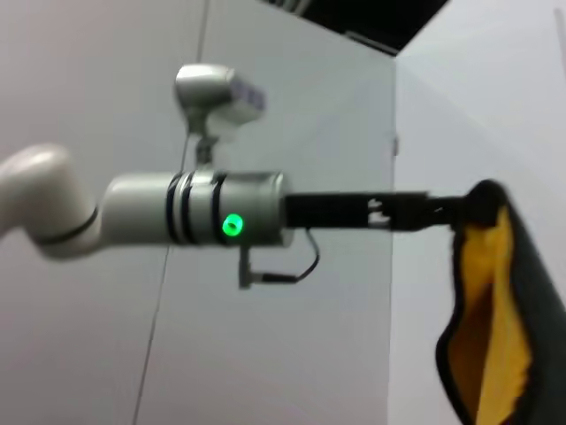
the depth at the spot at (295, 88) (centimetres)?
94.5cm.

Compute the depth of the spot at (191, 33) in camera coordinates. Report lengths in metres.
0.872m.

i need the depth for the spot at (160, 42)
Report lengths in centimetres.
84.1cm.

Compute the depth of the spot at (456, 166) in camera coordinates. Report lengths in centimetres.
85.9cm.

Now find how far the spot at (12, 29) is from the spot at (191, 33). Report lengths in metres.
0.260m.

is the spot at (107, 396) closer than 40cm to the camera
No.

